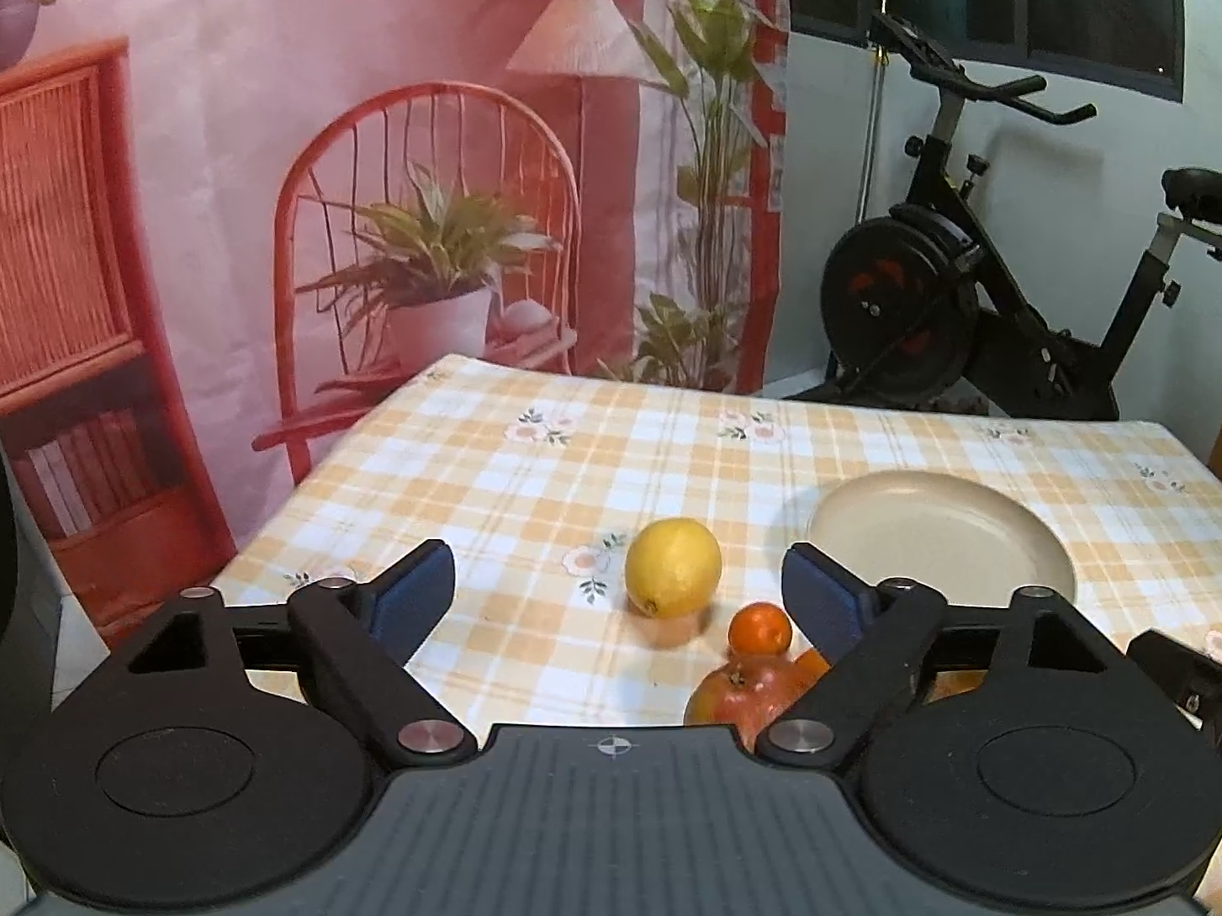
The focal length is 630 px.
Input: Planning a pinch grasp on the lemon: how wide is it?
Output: 5.4 centimeters
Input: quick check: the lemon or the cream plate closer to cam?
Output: The lemon
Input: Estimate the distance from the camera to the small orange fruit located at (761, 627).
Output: 31.3 centimeters
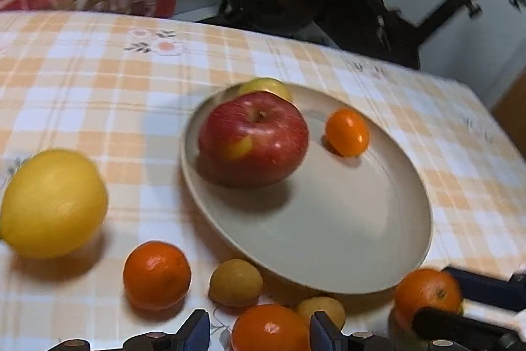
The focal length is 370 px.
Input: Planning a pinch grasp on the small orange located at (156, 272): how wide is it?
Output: 3.5 centimeters
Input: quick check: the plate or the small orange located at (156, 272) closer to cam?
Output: The small orange
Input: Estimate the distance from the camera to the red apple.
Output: 20.9 centimeters
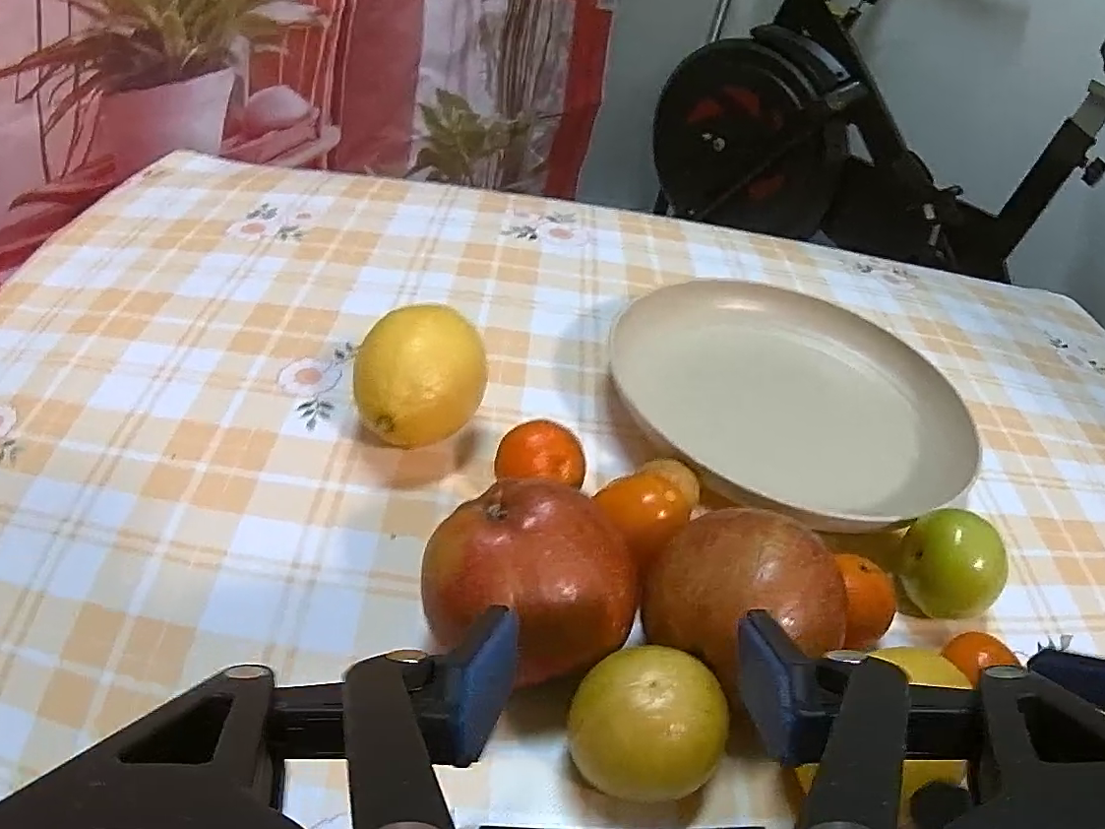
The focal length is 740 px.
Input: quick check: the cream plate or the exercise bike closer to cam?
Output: The cream plate
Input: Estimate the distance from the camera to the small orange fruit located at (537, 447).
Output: 27.7 centimeters
